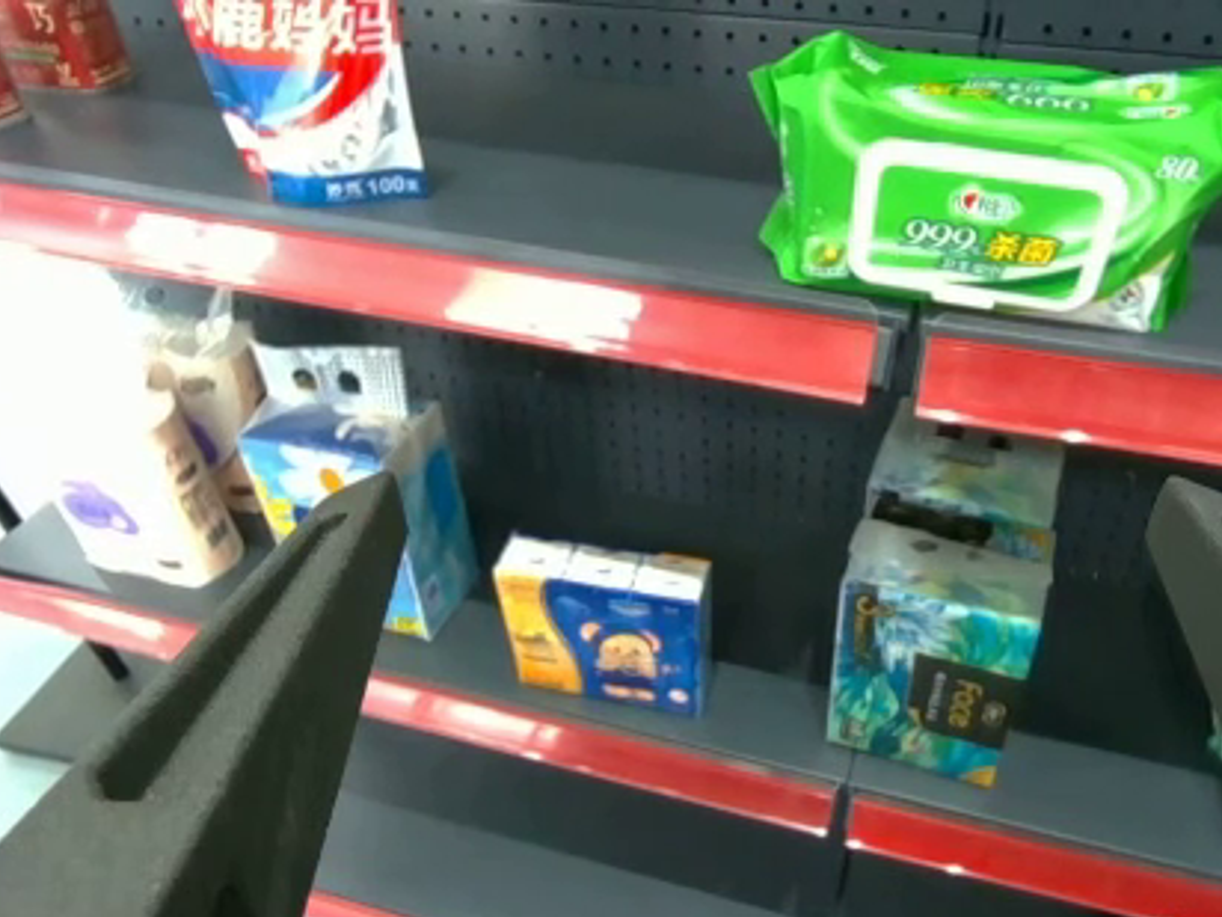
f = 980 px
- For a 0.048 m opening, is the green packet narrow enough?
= Nope
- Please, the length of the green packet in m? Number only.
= 0.186
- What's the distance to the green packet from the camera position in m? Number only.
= 0.422
